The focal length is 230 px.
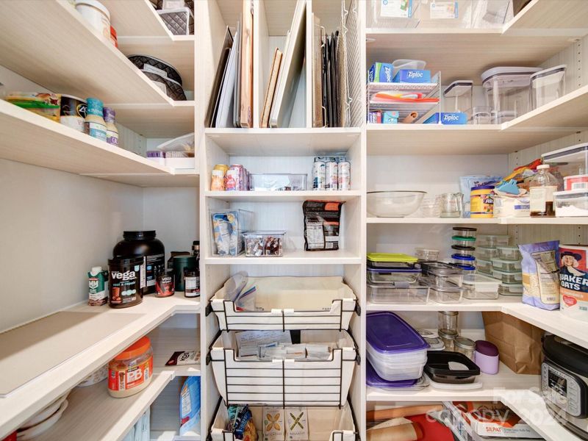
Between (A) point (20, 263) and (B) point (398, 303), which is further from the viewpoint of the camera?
(B) point (398, 303)

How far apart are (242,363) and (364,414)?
55 cm

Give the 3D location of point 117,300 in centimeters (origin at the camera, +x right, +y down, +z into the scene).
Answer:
(-67, 31, 89)

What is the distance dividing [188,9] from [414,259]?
4.82 feet

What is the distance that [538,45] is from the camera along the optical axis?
101 cm

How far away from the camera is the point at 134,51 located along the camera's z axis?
40.5 inches

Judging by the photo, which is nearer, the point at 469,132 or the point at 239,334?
the point at 469,132

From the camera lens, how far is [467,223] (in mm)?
984

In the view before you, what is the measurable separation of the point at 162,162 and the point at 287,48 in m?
0.69

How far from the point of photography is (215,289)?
1.09 meters

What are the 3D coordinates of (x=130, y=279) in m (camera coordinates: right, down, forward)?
(-0.65, 0.23, 0.92)

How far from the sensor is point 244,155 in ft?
4.26

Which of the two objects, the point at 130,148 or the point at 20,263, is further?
the point at 130,148

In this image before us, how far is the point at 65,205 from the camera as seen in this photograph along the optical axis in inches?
35.1

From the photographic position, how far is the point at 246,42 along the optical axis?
3.07 feet

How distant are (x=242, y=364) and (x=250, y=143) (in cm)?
96

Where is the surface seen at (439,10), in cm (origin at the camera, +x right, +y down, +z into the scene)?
(62, -89, 99)

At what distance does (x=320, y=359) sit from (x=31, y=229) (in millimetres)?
1152

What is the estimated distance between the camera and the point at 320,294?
1.25 m

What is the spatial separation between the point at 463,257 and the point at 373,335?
60 cm

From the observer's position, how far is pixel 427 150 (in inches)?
48.4
